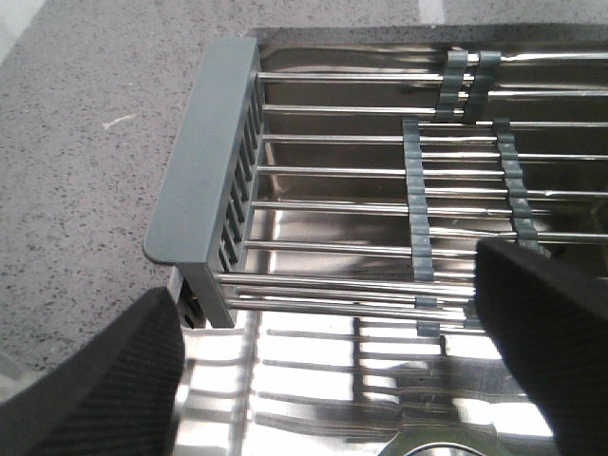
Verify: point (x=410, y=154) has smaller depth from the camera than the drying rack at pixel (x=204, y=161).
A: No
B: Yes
A
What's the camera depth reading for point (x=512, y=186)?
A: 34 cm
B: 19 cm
A
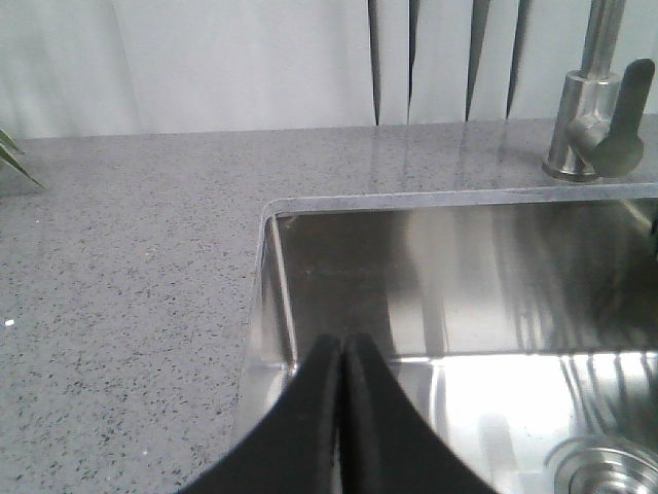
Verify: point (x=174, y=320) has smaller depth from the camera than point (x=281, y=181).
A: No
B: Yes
B
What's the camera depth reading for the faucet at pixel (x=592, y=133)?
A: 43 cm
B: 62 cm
A
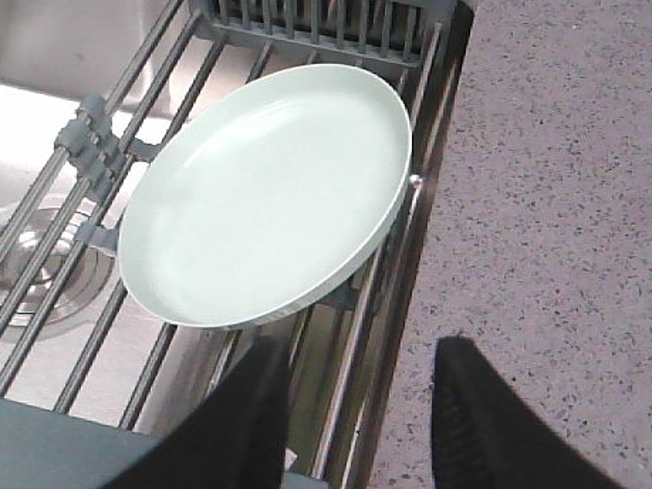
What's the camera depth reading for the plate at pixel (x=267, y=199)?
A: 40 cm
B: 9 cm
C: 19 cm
A
